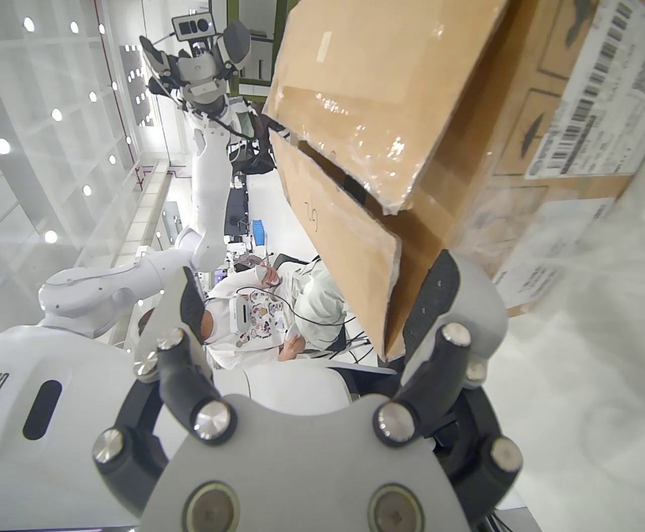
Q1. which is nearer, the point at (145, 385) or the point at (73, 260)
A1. The point at (145, 385).

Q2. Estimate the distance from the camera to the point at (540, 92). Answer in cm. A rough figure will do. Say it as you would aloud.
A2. Eight centimetres.

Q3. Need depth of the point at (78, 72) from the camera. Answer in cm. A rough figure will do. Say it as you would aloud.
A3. Four hundred nineteen centimetres.

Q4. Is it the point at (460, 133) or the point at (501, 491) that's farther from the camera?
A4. The point at (460, 133).

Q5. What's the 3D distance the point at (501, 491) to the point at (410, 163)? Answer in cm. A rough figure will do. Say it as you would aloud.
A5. Ten centimetres.

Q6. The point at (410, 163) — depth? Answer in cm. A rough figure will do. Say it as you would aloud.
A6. Nine centimetres.

